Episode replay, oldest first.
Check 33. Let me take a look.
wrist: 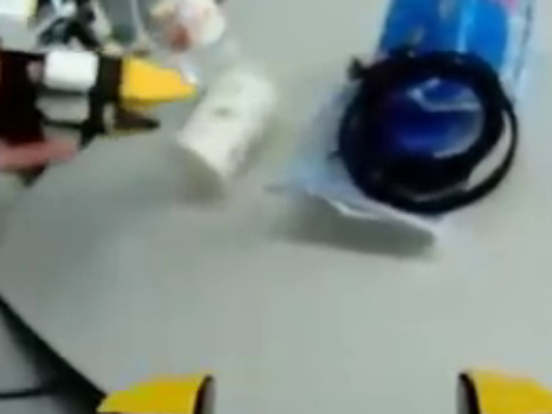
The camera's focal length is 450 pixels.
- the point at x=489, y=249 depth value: 0.20 meters
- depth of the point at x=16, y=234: 0.45 meters
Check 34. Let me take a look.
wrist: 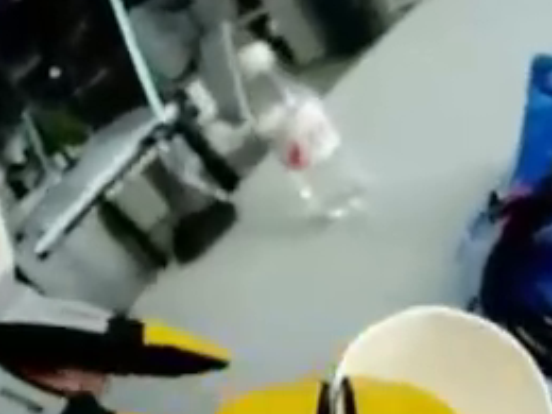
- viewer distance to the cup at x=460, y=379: 0.12 meters
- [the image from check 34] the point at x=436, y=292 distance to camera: 0.28 meters
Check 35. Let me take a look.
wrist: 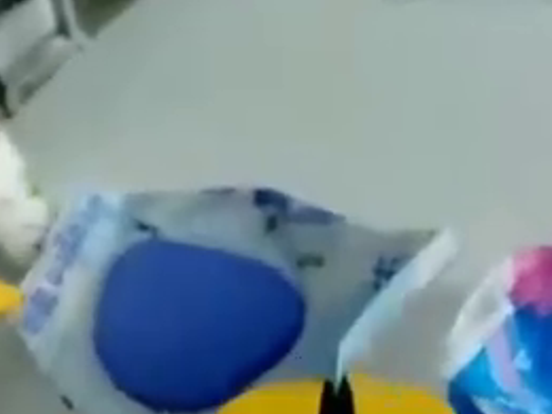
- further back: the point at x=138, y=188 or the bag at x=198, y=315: The point at x=138, y=188
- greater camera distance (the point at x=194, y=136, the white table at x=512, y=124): The point at x=194, y=136
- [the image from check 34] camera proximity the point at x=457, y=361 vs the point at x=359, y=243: The point at x=457, y=361
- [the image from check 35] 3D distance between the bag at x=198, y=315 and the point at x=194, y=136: 0.14 meters
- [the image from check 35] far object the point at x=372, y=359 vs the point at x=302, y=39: The point at x=302, y=39
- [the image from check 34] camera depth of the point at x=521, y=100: 0.38 meters
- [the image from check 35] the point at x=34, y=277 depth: 0.22 meters
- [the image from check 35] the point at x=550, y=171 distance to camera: 0.16 meters
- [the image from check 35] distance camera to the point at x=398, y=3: 0.29 meters
